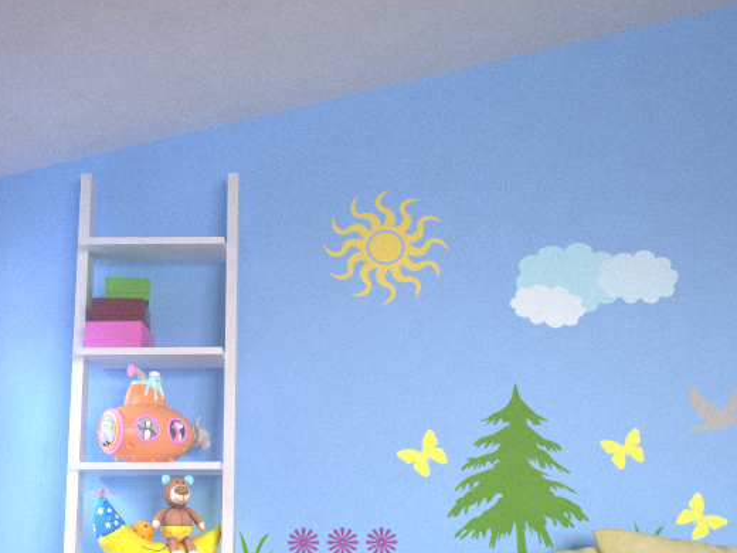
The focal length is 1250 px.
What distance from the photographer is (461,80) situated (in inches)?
130

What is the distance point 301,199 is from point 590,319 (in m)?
0.79

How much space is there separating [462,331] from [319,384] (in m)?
0.38

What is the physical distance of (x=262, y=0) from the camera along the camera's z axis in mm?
2643

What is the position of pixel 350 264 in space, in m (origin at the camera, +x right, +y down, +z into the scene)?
(-0.05, -0.03, 3.20)

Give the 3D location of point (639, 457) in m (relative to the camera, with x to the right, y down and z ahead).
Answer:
(0.68, 0.45, 3.12)

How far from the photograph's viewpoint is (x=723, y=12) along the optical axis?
11.0 feet

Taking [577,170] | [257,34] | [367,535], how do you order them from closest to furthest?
[257,34], [367,535], [577,170]

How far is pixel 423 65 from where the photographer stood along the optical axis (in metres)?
3.23

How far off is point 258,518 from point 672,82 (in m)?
1.53

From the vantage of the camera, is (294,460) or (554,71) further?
(554,71)

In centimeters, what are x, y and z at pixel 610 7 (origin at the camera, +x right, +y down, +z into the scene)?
(58, -64, 317)

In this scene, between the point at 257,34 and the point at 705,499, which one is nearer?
the point at 257,34

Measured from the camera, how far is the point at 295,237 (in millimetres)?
3212

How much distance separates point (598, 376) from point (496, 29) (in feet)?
2.88

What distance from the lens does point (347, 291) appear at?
10.5 ft

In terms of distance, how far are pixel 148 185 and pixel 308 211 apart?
413 millimetres

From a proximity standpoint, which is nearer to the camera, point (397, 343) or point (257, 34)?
point (257, 34)

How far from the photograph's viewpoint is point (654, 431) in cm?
313

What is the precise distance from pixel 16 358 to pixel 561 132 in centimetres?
150

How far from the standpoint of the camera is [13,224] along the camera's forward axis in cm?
320

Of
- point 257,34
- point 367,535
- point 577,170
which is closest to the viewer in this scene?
point 257,34

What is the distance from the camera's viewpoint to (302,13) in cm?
275
